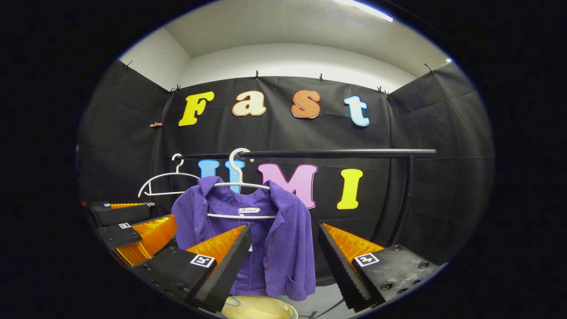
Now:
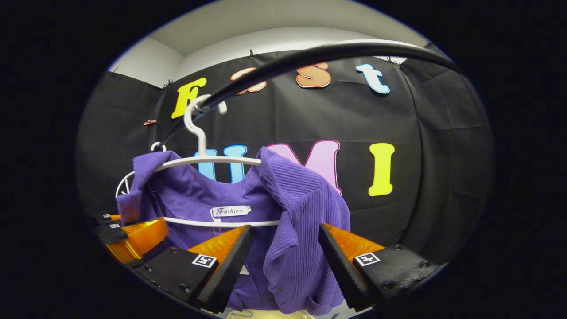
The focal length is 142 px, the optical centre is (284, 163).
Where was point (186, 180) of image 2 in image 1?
[224, 192]
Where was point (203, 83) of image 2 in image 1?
[211, 97]
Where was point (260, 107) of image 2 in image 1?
[259, 131]
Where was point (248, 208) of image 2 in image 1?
[258, 209]
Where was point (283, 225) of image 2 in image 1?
[277, 220]
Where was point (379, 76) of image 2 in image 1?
[363, 108]
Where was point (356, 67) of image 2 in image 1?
[344, 100]
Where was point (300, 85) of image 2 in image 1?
[293, 114]
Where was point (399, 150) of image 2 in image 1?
[367, 175]
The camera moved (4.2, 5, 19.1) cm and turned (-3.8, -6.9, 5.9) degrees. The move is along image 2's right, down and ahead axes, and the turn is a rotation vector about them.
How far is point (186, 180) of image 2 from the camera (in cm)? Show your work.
Match in image 1: (224, 192)
Lens distortion: too large to triangulate
Estimated depth: about 17.7 cm
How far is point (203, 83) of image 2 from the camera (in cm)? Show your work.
Match in image 1: (211, 97)
Lens distortion: too large to triangulate
Estimated depth: about 68.8 cm
